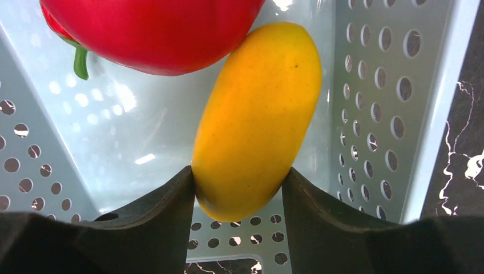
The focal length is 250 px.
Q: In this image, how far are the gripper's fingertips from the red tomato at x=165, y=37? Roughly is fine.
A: 4 in
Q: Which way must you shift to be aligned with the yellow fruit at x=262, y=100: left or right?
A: right
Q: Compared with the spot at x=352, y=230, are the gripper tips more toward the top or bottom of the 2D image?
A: top
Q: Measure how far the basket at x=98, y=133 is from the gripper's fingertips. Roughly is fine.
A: 4 in
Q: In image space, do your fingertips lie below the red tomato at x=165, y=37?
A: yes
